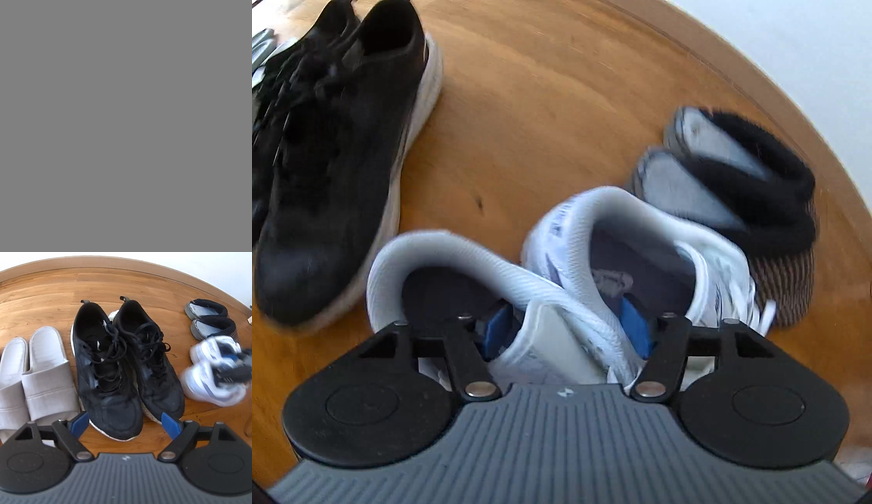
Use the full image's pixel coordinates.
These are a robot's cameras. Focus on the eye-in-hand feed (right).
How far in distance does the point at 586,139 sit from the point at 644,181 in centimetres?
8.1

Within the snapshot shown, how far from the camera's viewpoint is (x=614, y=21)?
0.39 metres

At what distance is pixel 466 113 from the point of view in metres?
0.26

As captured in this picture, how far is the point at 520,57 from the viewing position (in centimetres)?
30.8

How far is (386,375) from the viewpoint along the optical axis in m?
0.06

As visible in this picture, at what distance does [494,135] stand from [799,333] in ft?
1.56

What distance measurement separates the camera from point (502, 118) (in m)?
0.27

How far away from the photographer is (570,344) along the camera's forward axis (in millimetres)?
116

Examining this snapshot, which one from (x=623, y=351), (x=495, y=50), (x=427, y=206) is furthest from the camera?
(x=495, y=50)

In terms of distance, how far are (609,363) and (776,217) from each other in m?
0.22

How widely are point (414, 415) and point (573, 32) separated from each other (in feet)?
1.53

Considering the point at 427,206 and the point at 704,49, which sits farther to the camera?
the point at 704,49

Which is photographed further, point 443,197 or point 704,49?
point 704,49

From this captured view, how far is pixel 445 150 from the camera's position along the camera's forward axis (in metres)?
0.24

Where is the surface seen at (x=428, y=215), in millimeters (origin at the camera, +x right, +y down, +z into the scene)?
(-110, -23, 219)

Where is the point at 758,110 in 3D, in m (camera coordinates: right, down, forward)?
(0.363, -0.246, 0.400)

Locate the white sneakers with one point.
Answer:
(601, 272)

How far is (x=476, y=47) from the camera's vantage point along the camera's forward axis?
299mm

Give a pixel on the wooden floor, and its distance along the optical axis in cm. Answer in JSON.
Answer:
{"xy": [524, 97], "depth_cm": 28.7}
